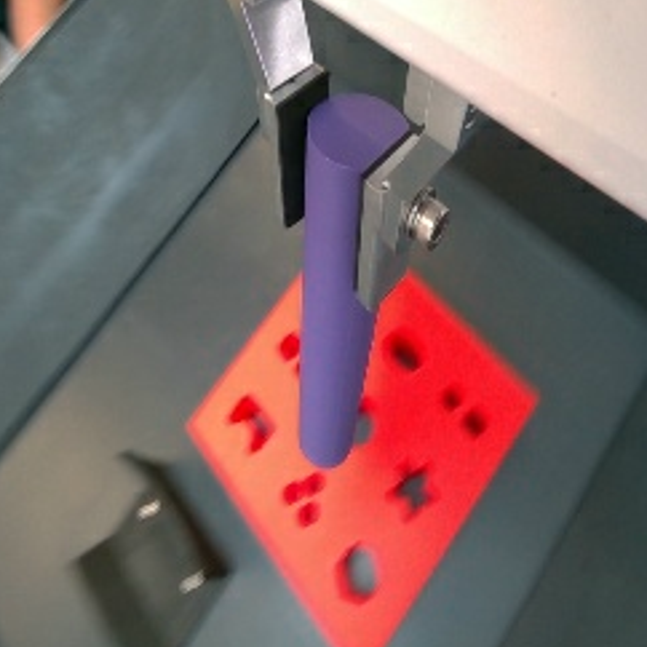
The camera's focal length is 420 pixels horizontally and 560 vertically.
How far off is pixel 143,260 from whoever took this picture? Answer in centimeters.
In camera coordinates, pixel 143,260 has a depth of 52.8 cm.

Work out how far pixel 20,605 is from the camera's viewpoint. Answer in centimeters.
Along the camera's viewing axis, pixel 20,605 is 44.3 cm out.

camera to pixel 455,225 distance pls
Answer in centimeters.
Pixel 455,225 sits 47.5 cm from the camera.

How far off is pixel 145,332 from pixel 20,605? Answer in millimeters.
Pixel 20,605 and pixel 145,332 sit about 254 mm from each other.

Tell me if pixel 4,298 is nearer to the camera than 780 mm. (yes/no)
Yes

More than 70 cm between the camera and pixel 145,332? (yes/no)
No

